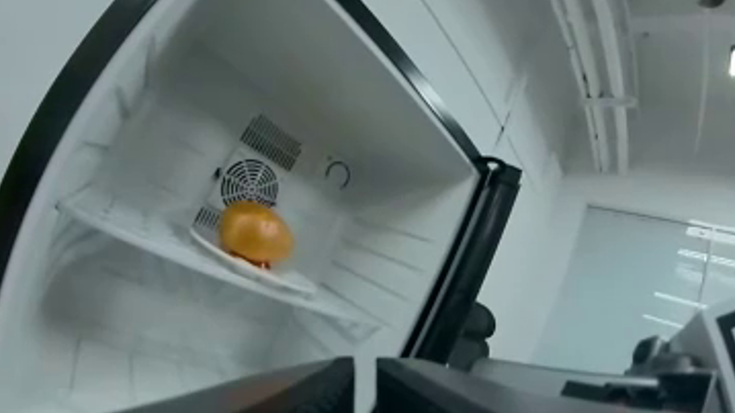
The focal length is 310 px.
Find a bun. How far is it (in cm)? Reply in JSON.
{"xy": [254, 232], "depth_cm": 30.4}
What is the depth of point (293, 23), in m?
0.256
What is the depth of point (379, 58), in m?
0.265
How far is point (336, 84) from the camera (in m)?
0.330
